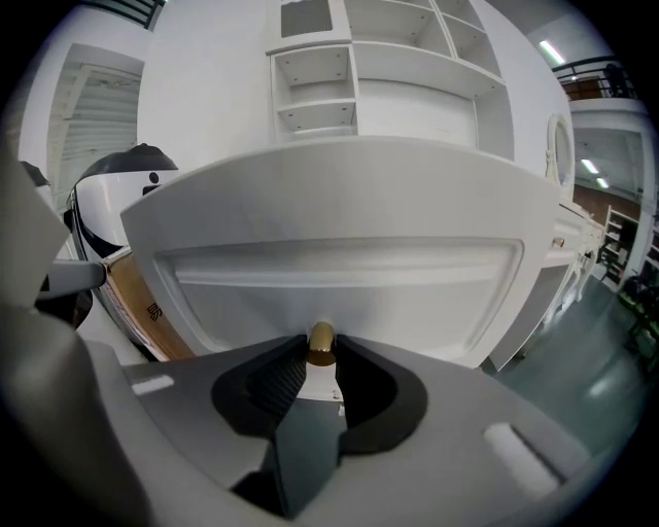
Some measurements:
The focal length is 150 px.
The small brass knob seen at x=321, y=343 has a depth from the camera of 9.6 centimeters.
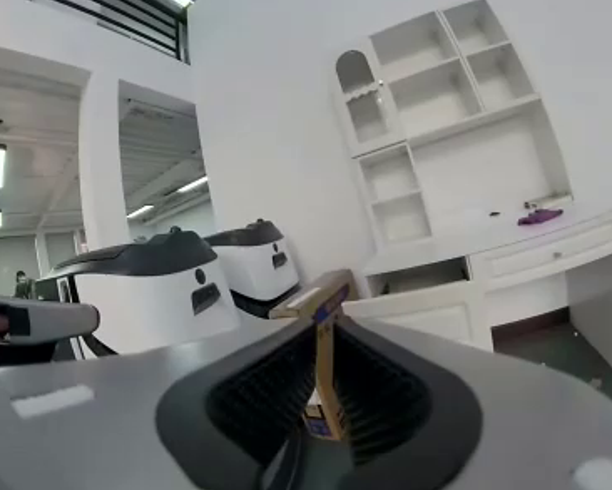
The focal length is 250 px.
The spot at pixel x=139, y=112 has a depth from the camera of 219.4 centimeters.
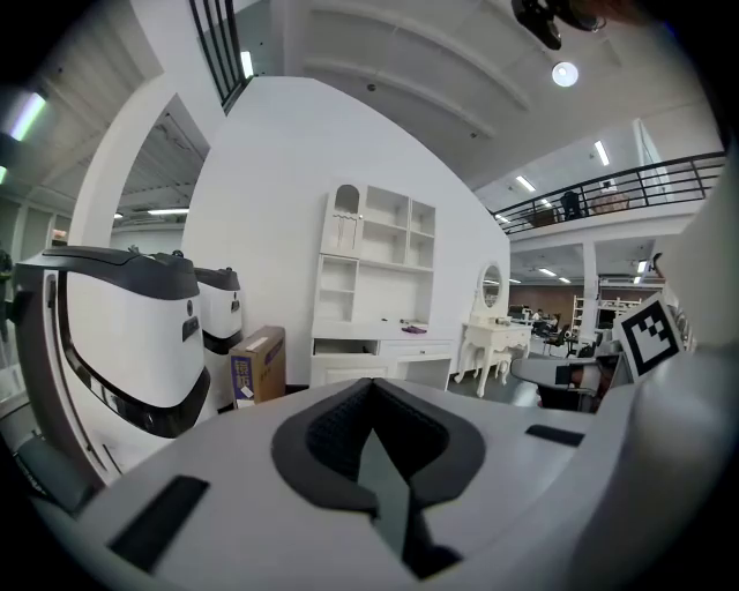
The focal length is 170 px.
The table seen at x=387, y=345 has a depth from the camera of 100.7 centimeters.
